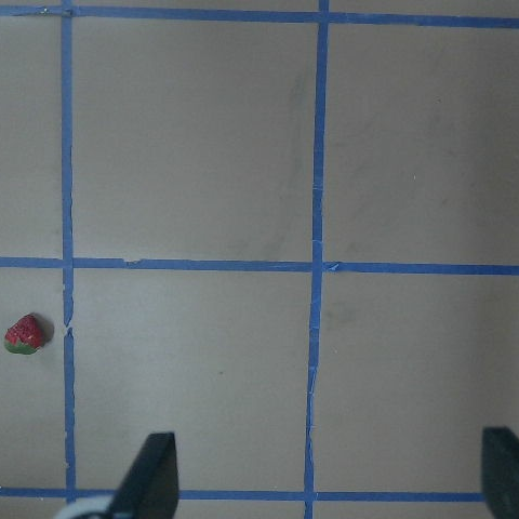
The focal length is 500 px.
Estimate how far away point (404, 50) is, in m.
0.481
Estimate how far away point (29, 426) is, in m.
0.500
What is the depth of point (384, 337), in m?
0.505
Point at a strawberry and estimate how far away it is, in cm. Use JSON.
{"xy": [23, 335], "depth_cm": 47.1}
